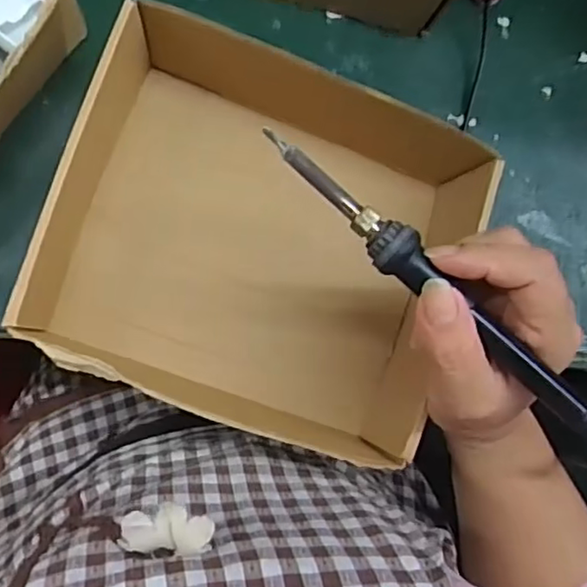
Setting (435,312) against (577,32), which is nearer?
(435,312)

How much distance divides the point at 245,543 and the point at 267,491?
0.057 metres

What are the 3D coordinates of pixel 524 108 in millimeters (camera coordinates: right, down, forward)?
(148, -118, 414)

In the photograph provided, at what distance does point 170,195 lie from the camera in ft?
1.268

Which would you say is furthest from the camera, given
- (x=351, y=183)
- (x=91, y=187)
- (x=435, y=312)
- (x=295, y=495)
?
(x=351, y=183)

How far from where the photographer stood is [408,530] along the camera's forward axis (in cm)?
30.7

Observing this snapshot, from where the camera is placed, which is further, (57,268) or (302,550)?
(57,268)

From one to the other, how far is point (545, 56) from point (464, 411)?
0.271m

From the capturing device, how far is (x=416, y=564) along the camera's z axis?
272 mm

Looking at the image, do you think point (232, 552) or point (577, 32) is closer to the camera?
point (232, 552)

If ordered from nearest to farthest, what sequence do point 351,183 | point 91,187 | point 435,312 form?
1. point 435,312
2. point 91,187
3. point 351,183

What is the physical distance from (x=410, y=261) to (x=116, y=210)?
0.188 m

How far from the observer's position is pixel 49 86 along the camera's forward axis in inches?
14.42

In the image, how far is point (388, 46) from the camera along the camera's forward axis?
411mm

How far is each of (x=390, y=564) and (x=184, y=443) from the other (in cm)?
17.2

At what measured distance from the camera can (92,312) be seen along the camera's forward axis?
36.0cm

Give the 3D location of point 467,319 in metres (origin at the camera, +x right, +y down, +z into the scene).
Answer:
(0.072, 0.011, 0.262)

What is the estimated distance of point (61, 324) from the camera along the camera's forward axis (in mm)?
351

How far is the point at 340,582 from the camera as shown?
255 millimetres

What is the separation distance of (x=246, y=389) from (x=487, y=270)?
177 millimetres

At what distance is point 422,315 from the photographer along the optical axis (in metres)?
0.266

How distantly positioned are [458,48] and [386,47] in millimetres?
46

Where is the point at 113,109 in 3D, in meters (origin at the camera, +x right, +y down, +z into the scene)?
(-0.103, -0.105, 0.365)
